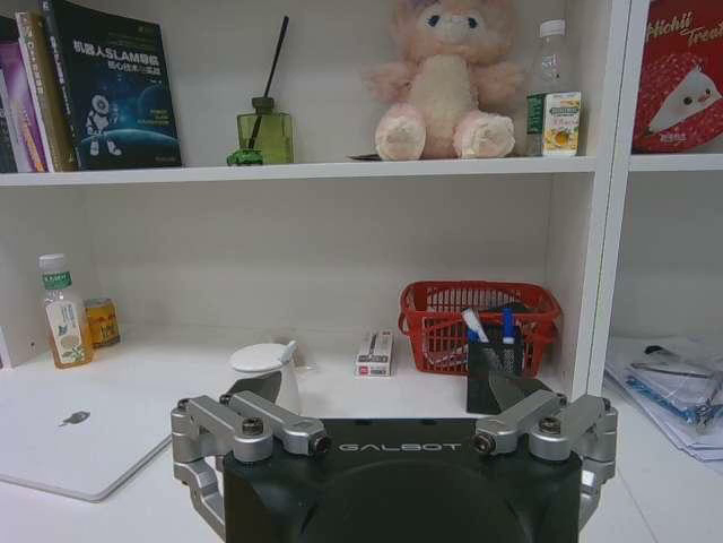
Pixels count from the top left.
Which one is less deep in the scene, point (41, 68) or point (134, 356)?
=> Point (41, 68).
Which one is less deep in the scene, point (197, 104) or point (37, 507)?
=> Point (37, 507).
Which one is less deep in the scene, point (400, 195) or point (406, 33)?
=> Point (406, 33).
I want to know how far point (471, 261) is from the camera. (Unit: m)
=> Approximately 0.836 m.
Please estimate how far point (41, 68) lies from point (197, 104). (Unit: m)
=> Approximately 0.245 m.
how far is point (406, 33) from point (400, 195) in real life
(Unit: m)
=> Approximately 0.266 m.
